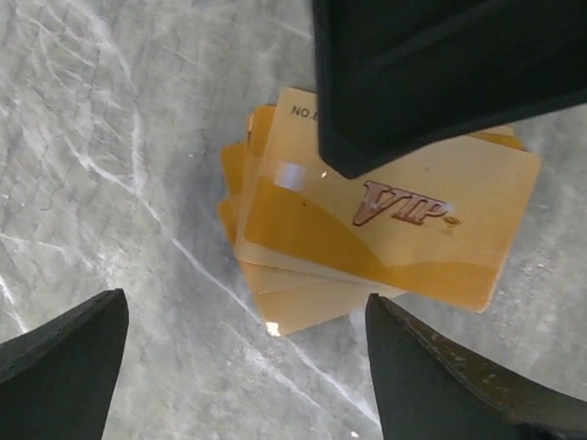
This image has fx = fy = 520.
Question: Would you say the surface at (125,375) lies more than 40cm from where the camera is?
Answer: no

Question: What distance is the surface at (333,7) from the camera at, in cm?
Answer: about 9.8cm

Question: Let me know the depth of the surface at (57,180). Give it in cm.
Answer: about 19.4cm

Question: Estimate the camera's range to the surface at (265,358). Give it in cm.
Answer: about 19.4cm

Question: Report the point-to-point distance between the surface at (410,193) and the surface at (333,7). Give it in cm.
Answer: about 8.9cm

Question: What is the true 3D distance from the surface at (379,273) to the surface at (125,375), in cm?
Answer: about 10.8cm

